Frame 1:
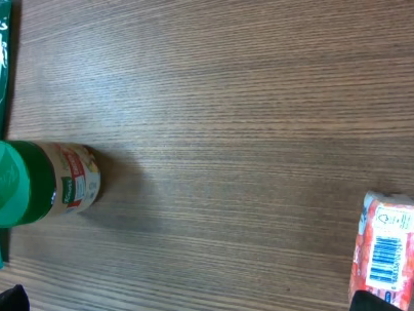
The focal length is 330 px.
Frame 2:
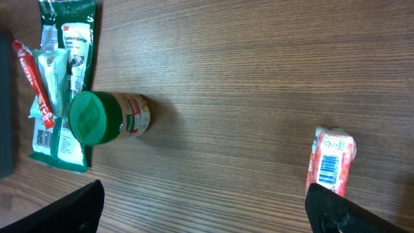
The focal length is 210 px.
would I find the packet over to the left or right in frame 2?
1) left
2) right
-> 1
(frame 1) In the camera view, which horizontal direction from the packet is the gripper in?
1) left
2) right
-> 1
